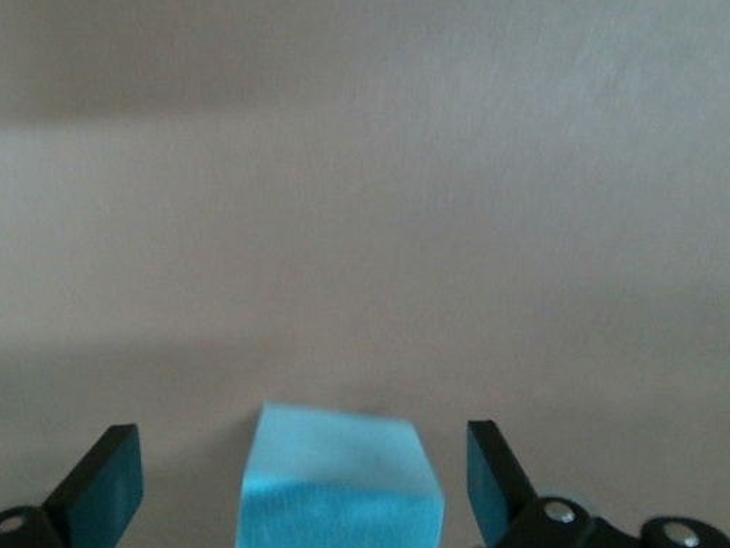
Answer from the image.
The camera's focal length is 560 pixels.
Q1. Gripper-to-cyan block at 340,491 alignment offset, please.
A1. 0.010 m to the right; 0.015 m down

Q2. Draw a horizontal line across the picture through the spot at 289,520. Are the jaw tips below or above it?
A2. above

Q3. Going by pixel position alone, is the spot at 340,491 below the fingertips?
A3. yes

